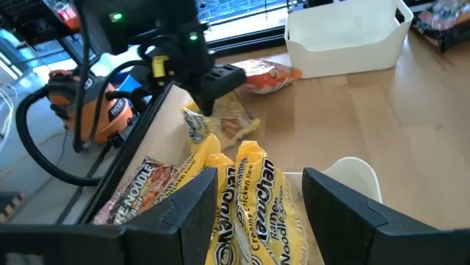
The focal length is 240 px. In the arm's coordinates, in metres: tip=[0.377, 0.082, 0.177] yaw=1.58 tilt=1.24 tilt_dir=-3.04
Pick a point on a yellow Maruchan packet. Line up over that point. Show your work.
Yellow Maruchan packet: pixel (269, 231)
Going straight down, the gripper lands at: (285, 259)
Gap right in the image ~ -0.009 m
Gap up in the image ~ 0.018 m
Image right, in the arm's axes = (cos(yaw), sin(yaw)) = (cos(1.58), sin(1.58)) = (-0.009, 1.000)
Image up, in the arm's axes = (-sin(yaw), cos(yaw)) = (-1.000, -0.009)
Move = gap right * image right + gap up * image up = -0.009 * (-0.009, 1.000) + 0.018 * (-1.000, -0.009) = (-0.018, -0.009) m
Goal = tip + move = (0.377, 0.082) + (-0.018, -0.009) = (0.359, 0.073) m
Distance to move = sqrt((-0.018)**2 + (-0.009)**2) = 0.02012 m
Lined up to begin with (within 0.02 m)? 0.02012 >= 0.02, so no
